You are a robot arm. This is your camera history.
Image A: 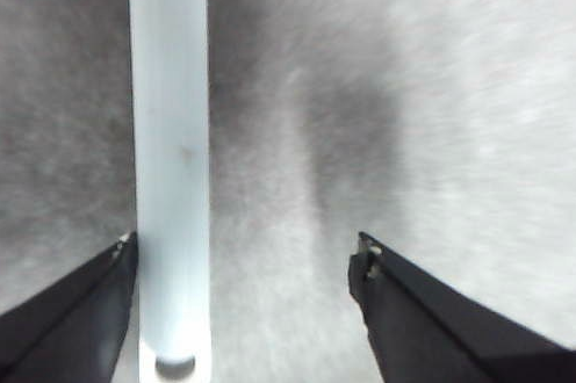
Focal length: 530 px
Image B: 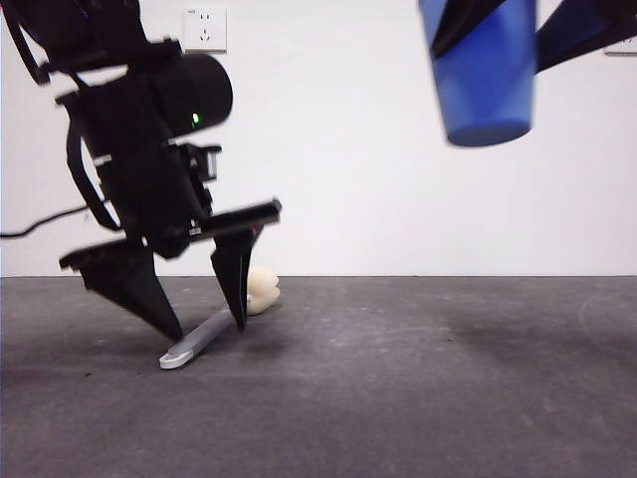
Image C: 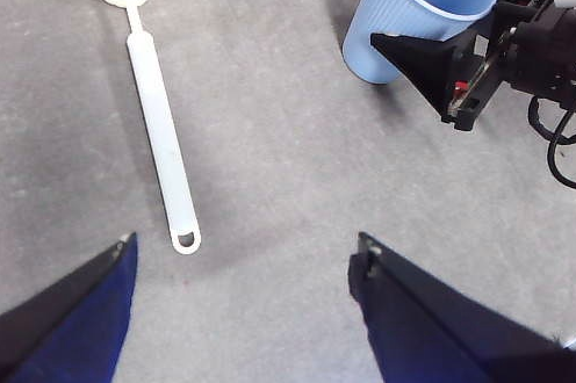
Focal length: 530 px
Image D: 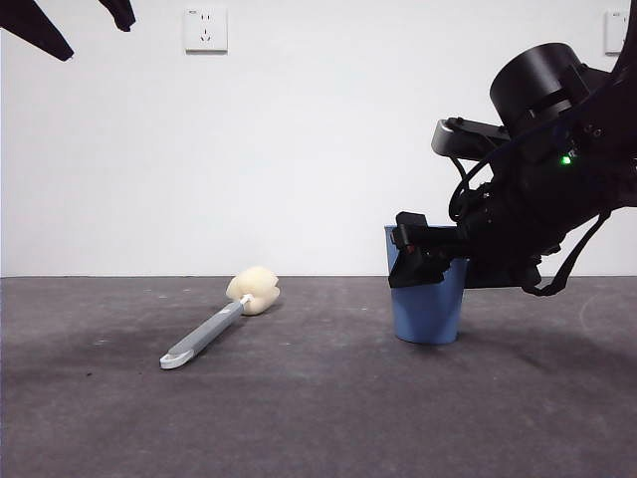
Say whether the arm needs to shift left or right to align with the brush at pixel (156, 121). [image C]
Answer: left
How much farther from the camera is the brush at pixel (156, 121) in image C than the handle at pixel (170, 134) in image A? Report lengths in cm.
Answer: 23.9
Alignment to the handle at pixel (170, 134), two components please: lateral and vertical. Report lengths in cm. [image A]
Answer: left by 2.0, up by 2.9
